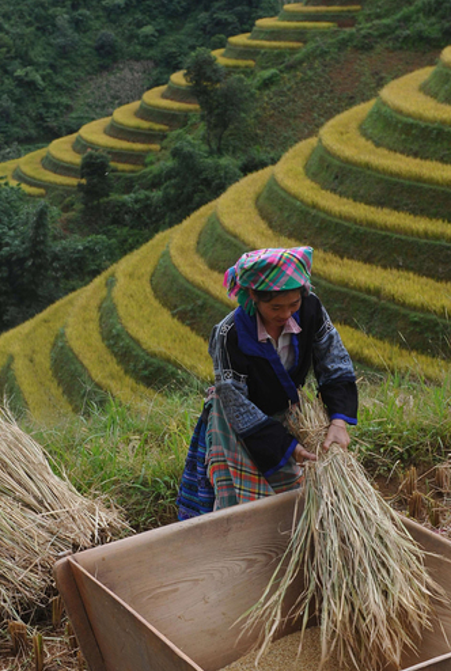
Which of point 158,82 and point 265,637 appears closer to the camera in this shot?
point 265,637

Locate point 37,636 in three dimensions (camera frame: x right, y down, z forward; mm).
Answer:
(-506, 809, 2177)

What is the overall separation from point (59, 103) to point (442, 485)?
34646 mm

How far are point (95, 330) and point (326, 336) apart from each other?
1077cm

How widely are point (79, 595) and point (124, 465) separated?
3.87 feet

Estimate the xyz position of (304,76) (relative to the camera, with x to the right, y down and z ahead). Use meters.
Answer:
(2.26, -7.37, 24.43)

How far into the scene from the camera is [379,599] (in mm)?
1858

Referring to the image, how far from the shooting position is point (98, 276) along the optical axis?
16.7 metres

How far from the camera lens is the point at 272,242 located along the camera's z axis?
12344mm

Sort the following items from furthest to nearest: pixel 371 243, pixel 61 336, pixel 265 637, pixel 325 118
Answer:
1. pixel 325 118
2. pixel 61 336
3. pixel 371 243
4. pixel 265 637

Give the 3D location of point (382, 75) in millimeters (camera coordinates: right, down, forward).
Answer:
(4290, -7111, 23533)

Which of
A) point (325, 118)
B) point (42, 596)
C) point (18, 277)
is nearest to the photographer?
point (42, 596)

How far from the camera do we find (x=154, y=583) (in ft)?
6.36

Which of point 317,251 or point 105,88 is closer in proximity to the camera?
point 317,251

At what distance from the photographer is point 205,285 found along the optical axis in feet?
39.5

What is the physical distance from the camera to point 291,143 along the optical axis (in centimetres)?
2289

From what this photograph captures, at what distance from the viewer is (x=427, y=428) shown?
3252mm

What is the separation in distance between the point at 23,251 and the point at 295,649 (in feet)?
51.4

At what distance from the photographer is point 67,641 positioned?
2.28 m

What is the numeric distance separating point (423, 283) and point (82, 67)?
30.7 m

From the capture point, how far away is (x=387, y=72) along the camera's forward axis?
77.1 feet

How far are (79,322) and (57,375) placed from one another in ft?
4.26

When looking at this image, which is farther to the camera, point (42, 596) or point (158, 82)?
point (158, 82)
